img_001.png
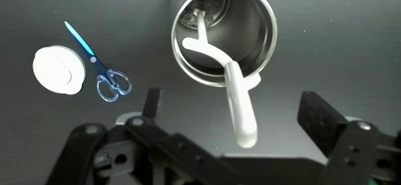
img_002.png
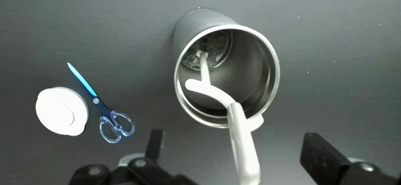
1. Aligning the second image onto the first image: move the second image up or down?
Up
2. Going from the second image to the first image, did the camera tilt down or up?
Down
